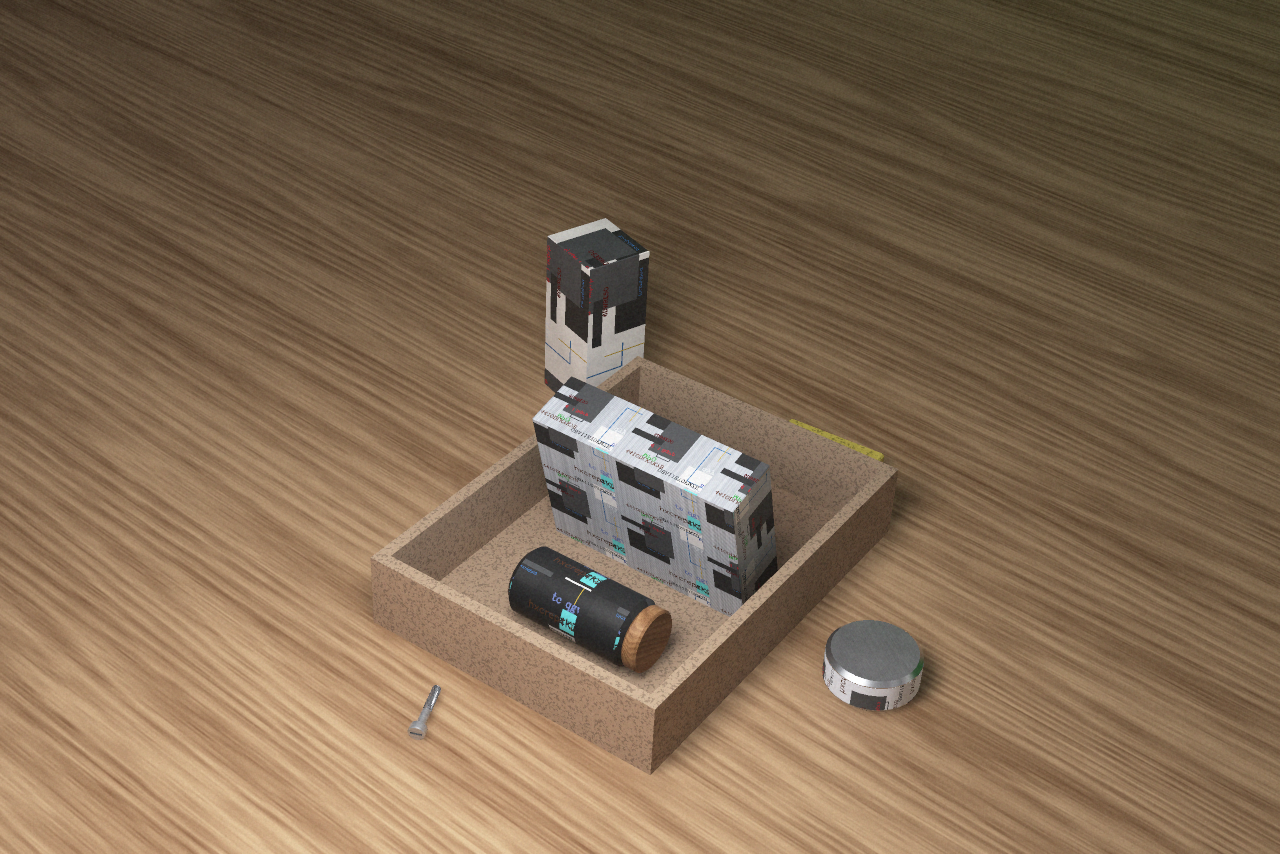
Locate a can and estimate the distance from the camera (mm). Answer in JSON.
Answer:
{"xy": [872, 665], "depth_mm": 1592}

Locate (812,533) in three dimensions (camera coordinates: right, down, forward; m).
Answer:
(0.165, 0.102, 1.782)

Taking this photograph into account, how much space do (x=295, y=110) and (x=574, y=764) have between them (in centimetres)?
121.1

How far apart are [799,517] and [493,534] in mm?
296

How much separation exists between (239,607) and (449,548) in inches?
7.61

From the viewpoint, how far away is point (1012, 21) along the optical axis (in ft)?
9.123

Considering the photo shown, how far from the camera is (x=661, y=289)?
2.129 m

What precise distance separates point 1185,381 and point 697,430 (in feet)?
1.839

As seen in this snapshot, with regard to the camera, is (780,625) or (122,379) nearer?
(780,625)

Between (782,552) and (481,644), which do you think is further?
(782,552)

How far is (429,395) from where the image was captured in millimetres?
1941

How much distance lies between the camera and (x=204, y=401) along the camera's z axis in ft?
6.279

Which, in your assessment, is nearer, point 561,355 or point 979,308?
point 561,355

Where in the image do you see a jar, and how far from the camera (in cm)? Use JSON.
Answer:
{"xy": [589, 609], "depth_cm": 159.7}

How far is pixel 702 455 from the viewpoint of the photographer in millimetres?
1601

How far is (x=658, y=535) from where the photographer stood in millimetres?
1657

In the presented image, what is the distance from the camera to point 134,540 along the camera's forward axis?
1.733 meters

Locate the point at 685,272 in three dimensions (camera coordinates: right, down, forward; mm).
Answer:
(53, -179, 2161)

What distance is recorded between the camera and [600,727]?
1.534m
